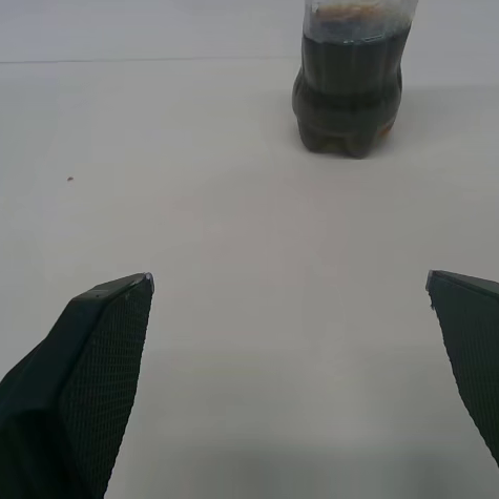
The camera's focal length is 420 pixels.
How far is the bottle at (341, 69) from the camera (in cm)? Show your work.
Actual size ~ 5.3 cm
Opposite edges: (302, 64), (401, 78)
Size in the image = sqrt((401 - 302)**2 + (78 - 64)**2) = 100 px
Distance = focal length * actual size / size in the image = 420 * 5.3 / 100 = 22.3 cm
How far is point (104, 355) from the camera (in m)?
0.07
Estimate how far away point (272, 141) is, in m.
0.24
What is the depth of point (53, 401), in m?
0.06
